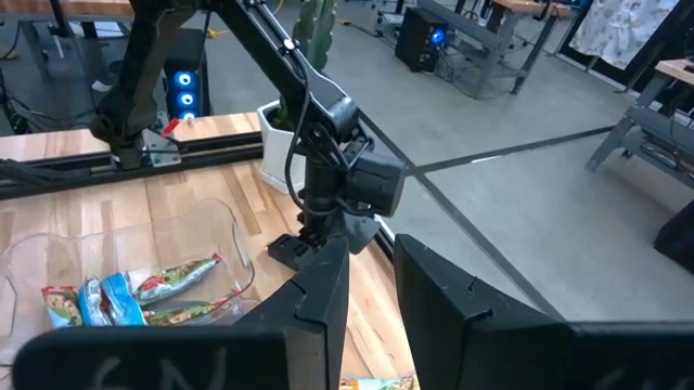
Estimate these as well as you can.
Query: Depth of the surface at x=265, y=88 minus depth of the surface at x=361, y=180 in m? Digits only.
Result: 2.30
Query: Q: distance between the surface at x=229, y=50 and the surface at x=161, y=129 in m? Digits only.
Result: 2.72
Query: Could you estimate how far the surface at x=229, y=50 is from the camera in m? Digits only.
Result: 3.11
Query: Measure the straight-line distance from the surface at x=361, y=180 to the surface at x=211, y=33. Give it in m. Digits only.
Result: 3.42
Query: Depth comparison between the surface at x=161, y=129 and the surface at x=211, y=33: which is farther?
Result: surface at x=211, y=33
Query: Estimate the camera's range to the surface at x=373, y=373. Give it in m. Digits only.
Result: 0.47
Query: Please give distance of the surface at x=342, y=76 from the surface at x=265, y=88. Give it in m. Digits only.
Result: 0.76
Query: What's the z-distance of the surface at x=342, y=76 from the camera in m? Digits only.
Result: 3.15
